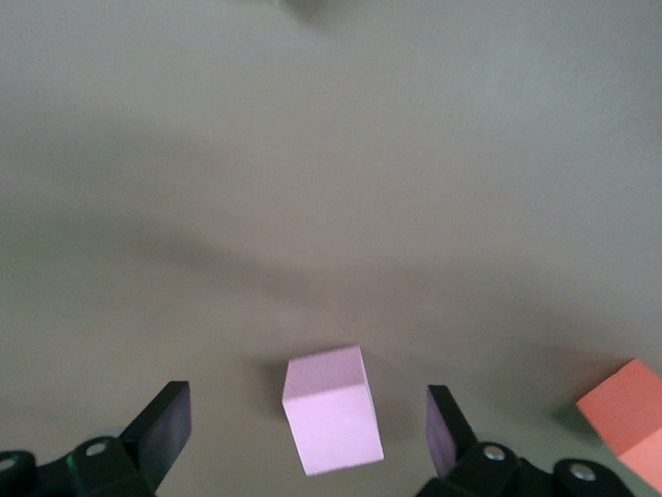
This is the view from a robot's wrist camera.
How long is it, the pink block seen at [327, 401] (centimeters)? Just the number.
8.4
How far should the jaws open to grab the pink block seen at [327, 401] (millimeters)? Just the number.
58
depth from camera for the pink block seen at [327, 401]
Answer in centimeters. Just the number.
27.1
